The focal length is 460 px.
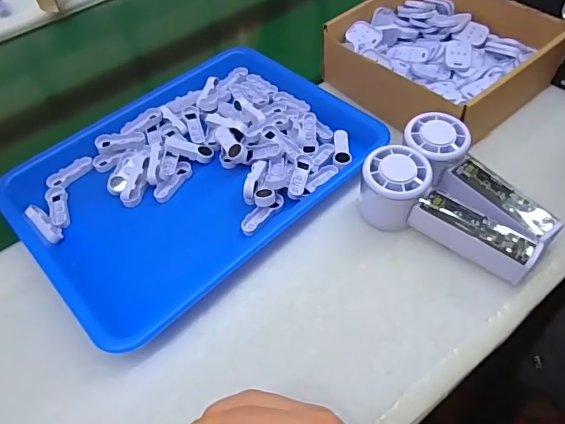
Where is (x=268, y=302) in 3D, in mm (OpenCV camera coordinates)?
(-12, 77, 385)

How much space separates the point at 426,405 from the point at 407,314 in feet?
0.23

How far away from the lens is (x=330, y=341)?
0.36 metres

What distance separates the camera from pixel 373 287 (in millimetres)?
385

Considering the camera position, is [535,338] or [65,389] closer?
[65,389]

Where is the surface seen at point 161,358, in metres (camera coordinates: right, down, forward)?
(-0.095, 0.115, 0.359)

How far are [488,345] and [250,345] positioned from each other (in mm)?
183

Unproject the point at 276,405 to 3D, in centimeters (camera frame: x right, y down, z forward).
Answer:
(-0.3, 11.6, 27.4)

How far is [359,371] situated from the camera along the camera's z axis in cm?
34.2

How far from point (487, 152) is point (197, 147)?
0.30 meters

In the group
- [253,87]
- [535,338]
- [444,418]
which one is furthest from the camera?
[444,418]

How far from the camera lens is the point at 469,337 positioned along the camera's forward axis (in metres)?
0.35

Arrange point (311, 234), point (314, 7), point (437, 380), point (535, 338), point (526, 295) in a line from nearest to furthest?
1. point (437, 380)
2. point (526, 295)
3. point (311, 234)
4. point (535, 338)
5. point (314, 7)

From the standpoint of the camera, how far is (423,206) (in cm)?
38.6

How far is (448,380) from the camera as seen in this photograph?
0.34m

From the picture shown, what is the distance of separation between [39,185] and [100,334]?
198 mm

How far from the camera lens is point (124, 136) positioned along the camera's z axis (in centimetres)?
49.4

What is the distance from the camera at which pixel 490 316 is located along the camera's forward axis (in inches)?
14.25

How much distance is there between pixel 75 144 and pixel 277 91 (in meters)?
0.23

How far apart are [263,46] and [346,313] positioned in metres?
0.85

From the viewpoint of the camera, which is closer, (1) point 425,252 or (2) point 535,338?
(1) point 425,252

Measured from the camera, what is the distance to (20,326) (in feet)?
1.23

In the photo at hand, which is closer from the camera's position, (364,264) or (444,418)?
(364,264)
